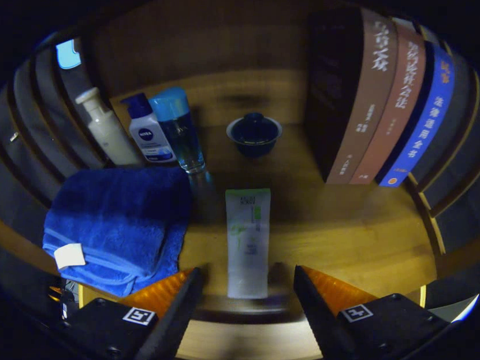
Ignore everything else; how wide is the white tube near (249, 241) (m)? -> 0.045 meters
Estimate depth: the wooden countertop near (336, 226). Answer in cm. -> 20.5 centimeters
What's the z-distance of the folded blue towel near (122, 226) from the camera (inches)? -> 6.0 inches
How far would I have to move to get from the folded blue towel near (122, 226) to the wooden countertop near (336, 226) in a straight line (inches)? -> 9.2 inches
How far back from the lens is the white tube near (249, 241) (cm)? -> 20.3 centimeters
